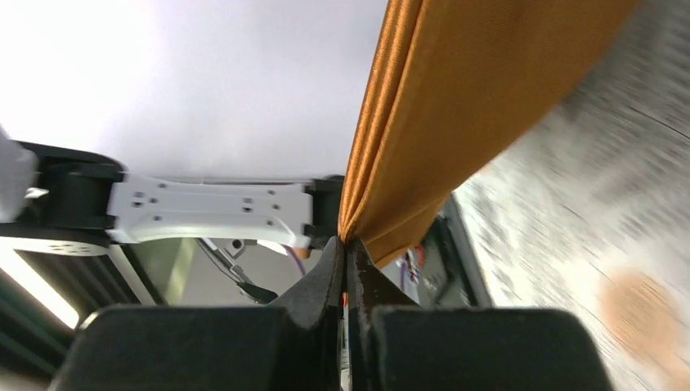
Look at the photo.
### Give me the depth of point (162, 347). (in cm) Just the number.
3.2

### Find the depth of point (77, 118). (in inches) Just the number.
25.2

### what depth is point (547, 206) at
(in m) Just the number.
0.222

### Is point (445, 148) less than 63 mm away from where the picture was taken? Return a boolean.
False

